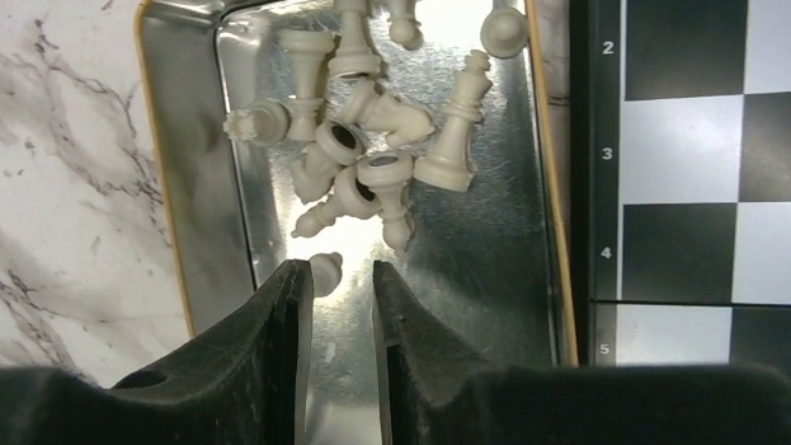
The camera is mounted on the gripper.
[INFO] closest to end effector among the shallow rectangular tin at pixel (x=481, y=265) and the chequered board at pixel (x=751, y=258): shallow rectangular tin
